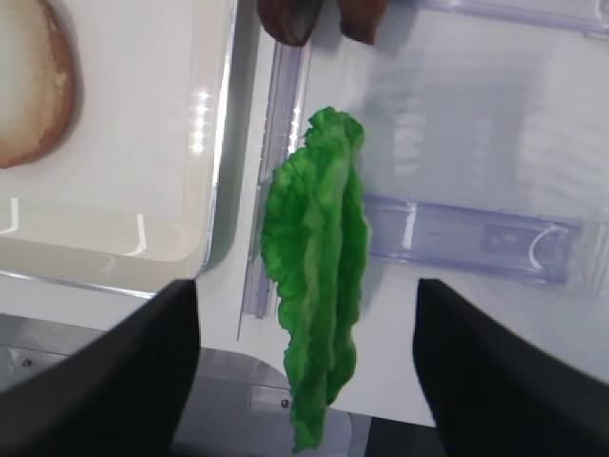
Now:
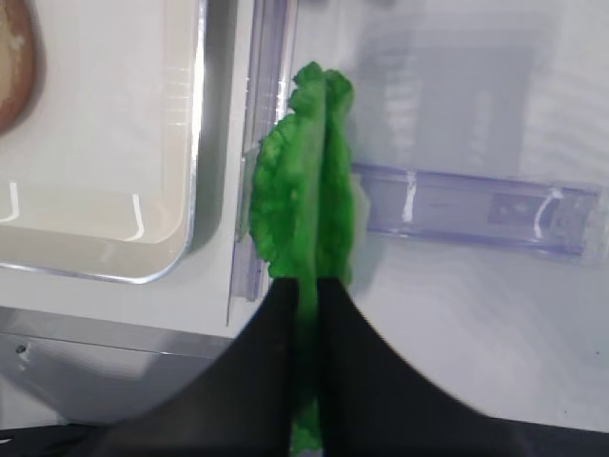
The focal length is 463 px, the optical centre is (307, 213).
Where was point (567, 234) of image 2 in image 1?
[553, 264]
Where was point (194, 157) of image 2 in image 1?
[214, 184]
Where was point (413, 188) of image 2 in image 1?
[412, 217]
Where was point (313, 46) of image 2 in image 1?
[324, 88]
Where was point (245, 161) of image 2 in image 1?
[261, 189]
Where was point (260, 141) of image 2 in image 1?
[273, 171]
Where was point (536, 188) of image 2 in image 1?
[525, 220]
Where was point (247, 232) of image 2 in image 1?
[259, 254]
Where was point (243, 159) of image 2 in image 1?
[258, 188]
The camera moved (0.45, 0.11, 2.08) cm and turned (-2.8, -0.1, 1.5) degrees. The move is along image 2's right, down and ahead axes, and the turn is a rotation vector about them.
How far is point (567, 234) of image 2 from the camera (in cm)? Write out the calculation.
Match in image 1: (553, 264)
Lens distortion: small
With the camera's turn undone = (553, 264) rotated by (2.8, 0.1, -1.5) degrees = (554, 235)
Disparity in x = 554 − 567 = -13 px
Pixels from centre = 554 − 307 = 247 px
Depth = (focal length × move right − pixels from centre × move ahead) / disparity = (463 × 0.45 − 247 × 2.08) / (-13) = (208.35 − 513.76) / (-13) = -305.41 / (-13) = 23.5 cm
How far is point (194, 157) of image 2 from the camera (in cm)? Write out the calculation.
Match in image 1: (214, 184)
Lens distortion: small
With the camera's turn undone = (214, 184) rotated by (2.8, 0.1, -1.5) degrees = (213, 164)
Disparity in x = 213 − 194 = 19 px
Pixels from centre = 213 − 307 = -94 px
Depth = (focal length × move right − pixels from centre × move ahead) / disparity = (463 × 0.45 − (-94) × 2.08) / 19 = (208.35 − (-195.52)) / 19 = 403.87 / 19 = 21.3 cm
